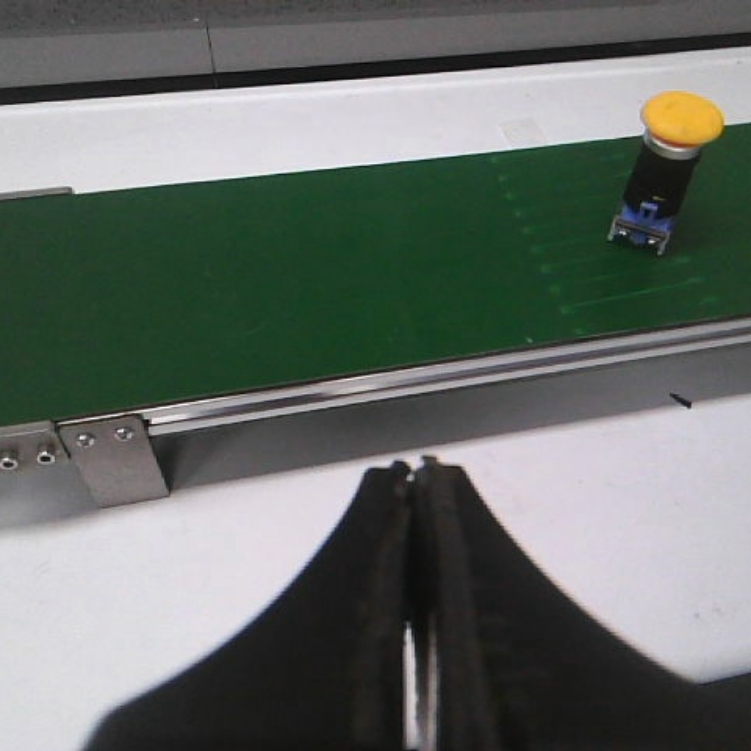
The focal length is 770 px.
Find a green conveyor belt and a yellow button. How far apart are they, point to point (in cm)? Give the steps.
Green conveyor belt: pixel (61, 305), depth ≈ 36.7 cm
Yellow button: pixel (681, 118), depth ≈ 35.7 cm
Difference in the image plane ≈ 30.3 cm
Depth difference = 36.7 - 35.7 = 1.0 cm
Distance = sqrt(difference in the image plane^2 + depth difference^2) = sqrt(30.3^2 + 1.0^2) = 30.3 cm
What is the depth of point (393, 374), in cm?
35.2
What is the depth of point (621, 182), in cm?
44.3
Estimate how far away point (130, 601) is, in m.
0.347
